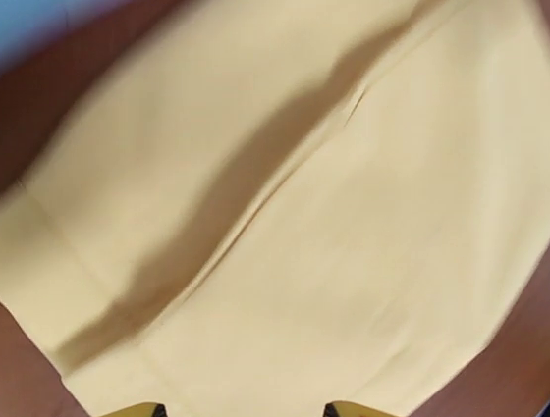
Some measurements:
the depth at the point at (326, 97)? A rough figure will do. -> About 20 centimetres
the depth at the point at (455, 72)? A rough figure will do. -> About 23 centimetres
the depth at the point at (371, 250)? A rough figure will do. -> About 21 centimetres
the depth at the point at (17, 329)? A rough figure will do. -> About 15 centimetres
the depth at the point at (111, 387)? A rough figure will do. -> About 16 centimetres
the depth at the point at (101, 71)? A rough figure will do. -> About 16 centimetres
